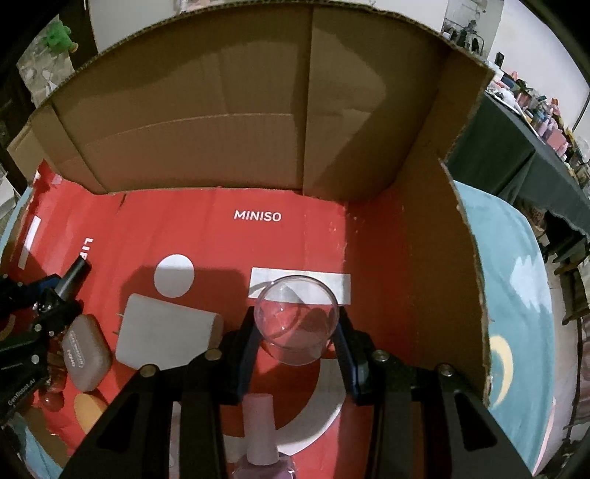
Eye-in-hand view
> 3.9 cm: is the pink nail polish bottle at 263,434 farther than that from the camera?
Yes.
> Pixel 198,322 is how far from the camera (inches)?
4.2 in.
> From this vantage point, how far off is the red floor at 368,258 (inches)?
5.8 in.
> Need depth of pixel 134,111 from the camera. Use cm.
10.1 cm.
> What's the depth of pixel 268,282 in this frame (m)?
0.144 m.
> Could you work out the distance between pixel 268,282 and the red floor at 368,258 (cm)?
6.9 cm.
